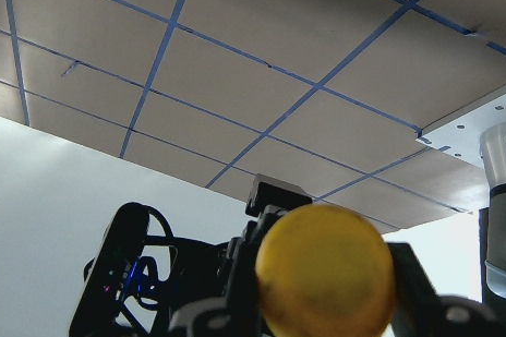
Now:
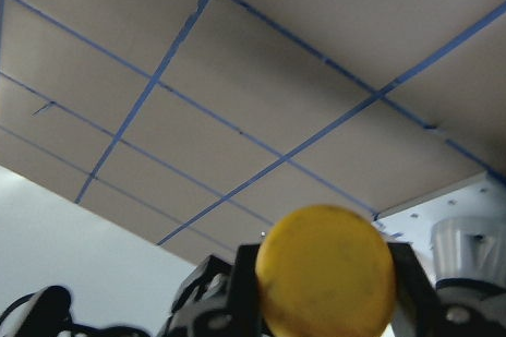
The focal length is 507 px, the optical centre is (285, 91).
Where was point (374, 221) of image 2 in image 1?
[418, 138]
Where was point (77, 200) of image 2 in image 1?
[121, 155]
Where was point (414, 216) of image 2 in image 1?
[461, 127]
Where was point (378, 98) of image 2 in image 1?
[410, 8]
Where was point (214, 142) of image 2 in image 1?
[244, 79]
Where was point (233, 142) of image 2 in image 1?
[263, 76]
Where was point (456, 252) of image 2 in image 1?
out of view
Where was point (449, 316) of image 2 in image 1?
on the gripper
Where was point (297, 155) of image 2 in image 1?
[330, 81]
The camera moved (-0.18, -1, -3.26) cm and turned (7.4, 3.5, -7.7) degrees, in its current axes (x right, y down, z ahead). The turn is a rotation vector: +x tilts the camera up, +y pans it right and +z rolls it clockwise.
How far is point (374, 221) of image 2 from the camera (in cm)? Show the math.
Same point in image 1: (418, 138)
Lens distortion: small
Without the rotation = (418, 138) rotated by (-7.4, -3.5, 7.7) degrees = (376, 220)
Shift in x = 376 - 374 = 2 px, too small to triangulate
Depth: about 86.1 cm
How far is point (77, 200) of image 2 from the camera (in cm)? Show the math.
Same point in image 1: (121, 155)
Lens distortion: small
Without the rotation = (121, 155) rotated by (-7.4, -3.5, 7.7) degrees = (70, 199)
Shift in x = 70 - 77 = -7 px, too small to triangulate
Depth: about 127.8 cm
